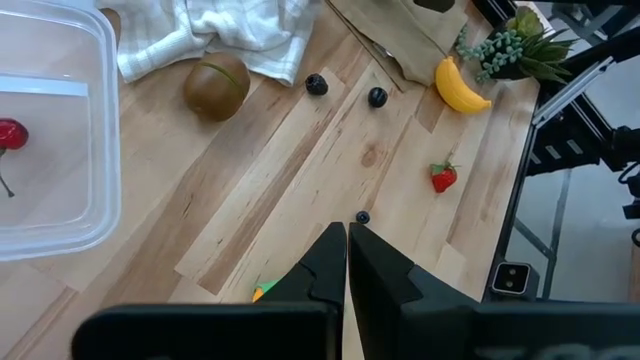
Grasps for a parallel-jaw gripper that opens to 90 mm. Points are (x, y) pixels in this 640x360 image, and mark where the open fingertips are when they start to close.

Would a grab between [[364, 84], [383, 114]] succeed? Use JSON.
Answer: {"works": true}

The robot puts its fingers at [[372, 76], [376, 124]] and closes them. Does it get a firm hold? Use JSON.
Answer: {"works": true}

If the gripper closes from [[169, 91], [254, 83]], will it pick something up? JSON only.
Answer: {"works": true}

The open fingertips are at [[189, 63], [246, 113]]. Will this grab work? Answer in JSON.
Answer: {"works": true}

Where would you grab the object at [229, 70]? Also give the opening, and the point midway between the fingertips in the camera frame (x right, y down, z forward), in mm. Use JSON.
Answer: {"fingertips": [[176, 71], [252, 109]], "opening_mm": 75, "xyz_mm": [-101, -87, 308]}

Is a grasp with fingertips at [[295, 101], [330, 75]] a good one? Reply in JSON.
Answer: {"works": true}

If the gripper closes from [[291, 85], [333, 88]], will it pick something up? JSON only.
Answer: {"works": false, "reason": "blocked"}

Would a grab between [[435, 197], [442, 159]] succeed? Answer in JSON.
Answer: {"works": true}

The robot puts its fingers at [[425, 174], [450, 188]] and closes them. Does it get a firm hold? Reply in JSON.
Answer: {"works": true}

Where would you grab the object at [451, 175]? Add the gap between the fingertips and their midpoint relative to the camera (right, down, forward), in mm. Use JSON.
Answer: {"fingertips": [[435, 202], [441, 154]], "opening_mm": 72, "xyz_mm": [162, -7, 449]}

